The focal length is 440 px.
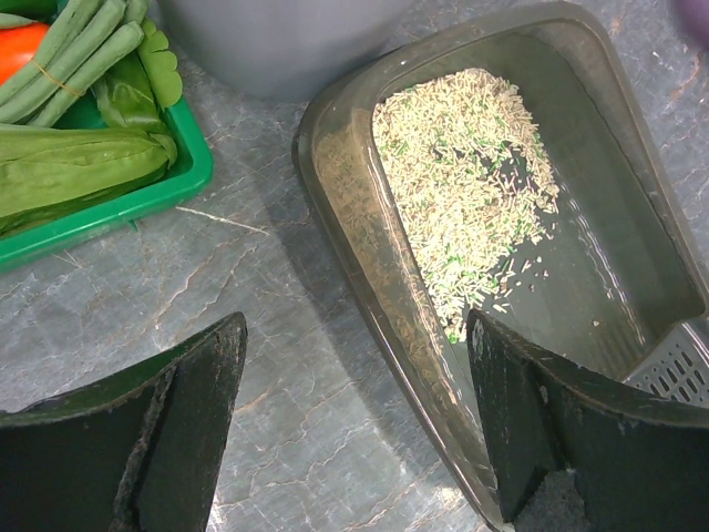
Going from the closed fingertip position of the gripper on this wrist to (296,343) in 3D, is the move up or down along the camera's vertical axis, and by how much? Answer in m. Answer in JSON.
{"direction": "down", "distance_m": 0.037}

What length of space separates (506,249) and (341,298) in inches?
6.01

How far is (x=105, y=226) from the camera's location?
0.831ft

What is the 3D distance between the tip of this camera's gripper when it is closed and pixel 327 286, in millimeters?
190

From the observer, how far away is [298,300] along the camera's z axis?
0.329m

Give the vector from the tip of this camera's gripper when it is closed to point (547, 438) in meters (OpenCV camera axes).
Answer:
(0.039, 0.015, -0.063)

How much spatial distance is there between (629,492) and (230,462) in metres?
0.289

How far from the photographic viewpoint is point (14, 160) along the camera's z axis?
0.750 feet

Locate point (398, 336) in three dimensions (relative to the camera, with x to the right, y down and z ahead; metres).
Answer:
(0.023, 0.043, 0.273)

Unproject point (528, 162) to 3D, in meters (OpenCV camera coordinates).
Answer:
(0.155, -0.097, 0.400)

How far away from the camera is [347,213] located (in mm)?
262

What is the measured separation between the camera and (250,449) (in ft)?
0.998

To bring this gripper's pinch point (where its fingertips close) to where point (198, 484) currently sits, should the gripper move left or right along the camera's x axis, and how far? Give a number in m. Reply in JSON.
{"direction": "left", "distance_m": 0.038}

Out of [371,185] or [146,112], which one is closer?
[371,185]

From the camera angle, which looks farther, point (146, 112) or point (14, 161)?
point (146, 112)

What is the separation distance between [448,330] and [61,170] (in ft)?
0.929

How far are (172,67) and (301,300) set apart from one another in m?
0.177

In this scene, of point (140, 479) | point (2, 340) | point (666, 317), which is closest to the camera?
point (140, 479)

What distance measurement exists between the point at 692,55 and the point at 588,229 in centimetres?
27.4

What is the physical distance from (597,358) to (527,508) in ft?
1.111

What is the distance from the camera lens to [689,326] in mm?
328

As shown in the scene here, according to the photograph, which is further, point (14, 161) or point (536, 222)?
point (536, 222)

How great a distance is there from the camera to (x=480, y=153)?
389 millimetres

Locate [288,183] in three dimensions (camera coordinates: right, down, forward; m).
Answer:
(-0.057, -0.066, 0.342)

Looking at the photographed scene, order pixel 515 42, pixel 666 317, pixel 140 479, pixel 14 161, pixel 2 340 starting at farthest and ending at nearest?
1. pixel 666 317
2. pixel 515 42
3. pixel 2 340
4. pixel 14 161
5. pixel 140 479

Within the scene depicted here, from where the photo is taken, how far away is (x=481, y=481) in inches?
10.76

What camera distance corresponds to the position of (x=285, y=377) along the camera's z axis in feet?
1.043
